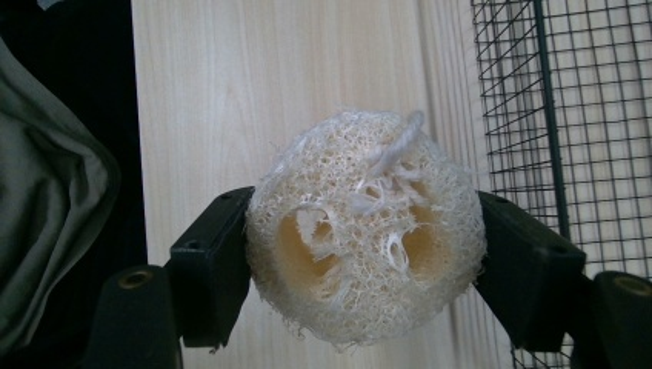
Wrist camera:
**What's the actual width across the pale round loofah sponge at 365,226?**
Approximately 0.051m

**Can you tell how far the pale round loofah sponge at 365,226 is from the camera?**
Approximately 0.070m

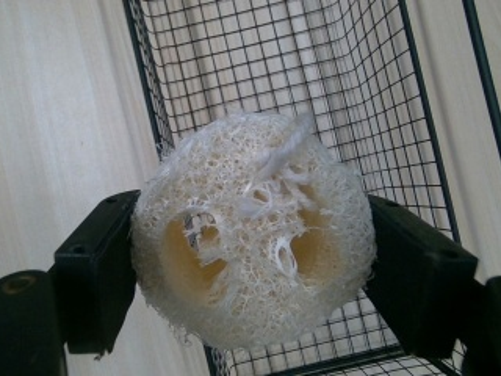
**Can you tell how far the pale round loofah sponge at 252,231 is from the camera?**
Approximately 0.070m

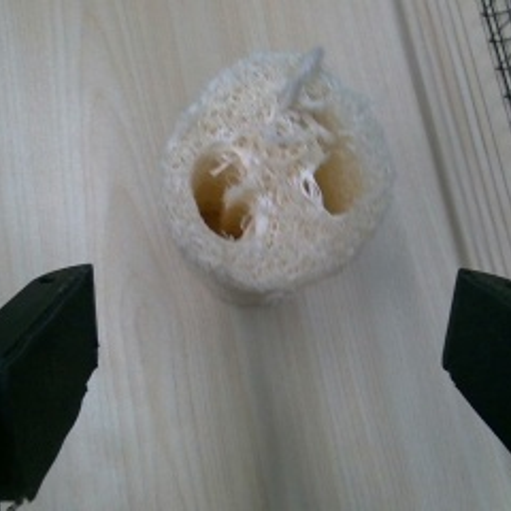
**Can you tell how far the pale round loofah sponge at 277,169 is from the camera?**
Approximately 0.121m

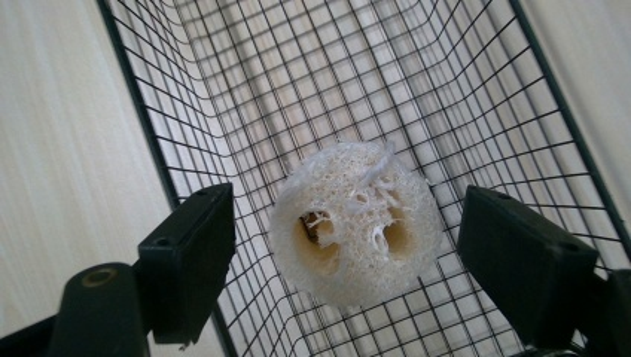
**Can you tell how far the pale round loofah sponge at 356,226 is from the camera?**
Approximately 0.115m

